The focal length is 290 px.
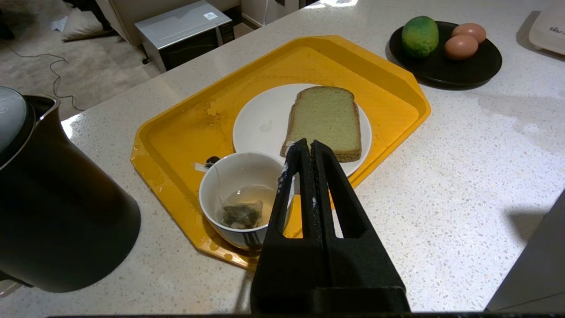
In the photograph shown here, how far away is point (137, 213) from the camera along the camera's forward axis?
360 mm

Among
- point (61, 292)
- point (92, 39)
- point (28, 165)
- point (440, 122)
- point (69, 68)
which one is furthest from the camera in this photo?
point (92, 39)

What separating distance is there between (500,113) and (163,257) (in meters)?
0.546

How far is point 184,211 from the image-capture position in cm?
33.7

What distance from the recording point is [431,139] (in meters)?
0.437

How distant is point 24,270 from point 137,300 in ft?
0.347

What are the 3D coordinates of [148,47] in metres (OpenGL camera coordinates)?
(-0.809, 0.679, -1.683)

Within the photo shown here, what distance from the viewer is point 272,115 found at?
1.471 ft

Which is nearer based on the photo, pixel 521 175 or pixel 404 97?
pixel 521 175

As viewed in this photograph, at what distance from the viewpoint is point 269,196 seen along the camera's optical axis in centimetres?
33.2

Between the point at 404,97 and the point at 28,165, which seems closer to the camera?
the point at 28,165

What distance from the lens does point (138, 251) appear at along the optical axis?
0.338 meters

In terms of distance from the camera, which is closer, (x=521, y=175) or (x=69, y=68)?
(x=521, y=175)

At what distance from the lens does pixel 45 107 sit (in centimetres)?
23.8

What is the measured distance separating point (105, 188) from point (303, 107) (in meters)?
0.284

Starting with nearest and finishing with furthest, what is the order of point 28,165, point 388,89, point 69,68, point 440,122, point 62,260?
point 28,165 → point 62,260 → point 440,122 → point 388,89 → point 69,68

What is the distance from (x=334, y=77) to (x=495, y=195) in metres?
0.308

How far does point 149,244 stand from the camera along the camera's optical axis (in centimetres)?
34.3

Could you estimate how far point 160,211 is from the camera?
36.8 centimetres

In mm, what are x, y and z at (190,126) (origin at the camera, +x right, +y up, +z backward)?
(-149, 57, -452)

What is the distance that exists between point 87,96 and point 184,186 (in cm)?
160.7

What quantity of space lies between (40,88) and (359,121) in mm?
1963

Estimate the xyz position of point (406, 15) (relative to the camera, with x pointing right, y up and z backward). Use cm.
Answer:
(27.6, 33.4, -65.1)
